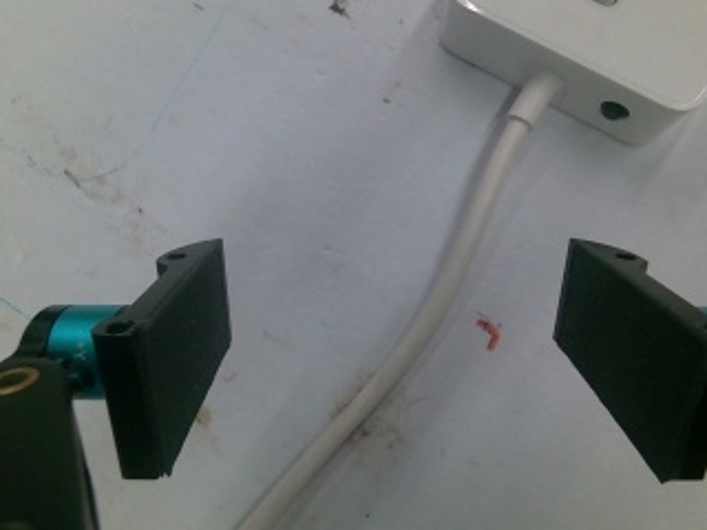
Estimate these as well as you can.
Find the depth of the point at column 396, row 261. It's 17 centimetres away.
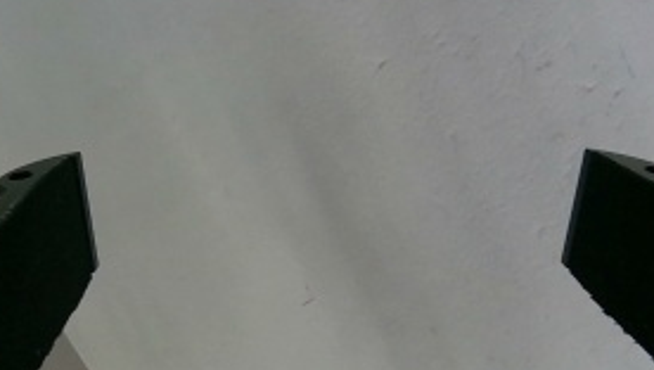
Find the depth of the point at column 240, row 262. It's 21 centimetres away.
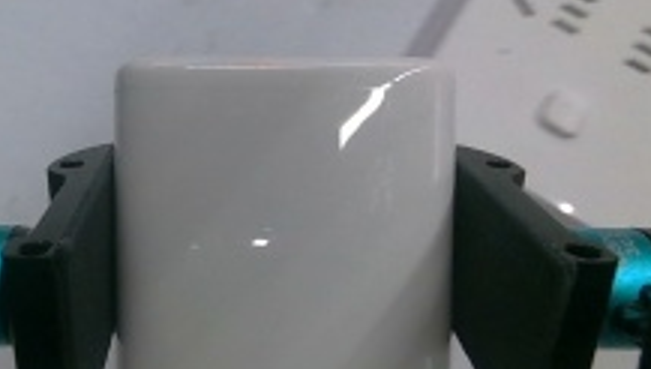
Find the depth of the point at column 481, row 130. It's 21 centimetres away.
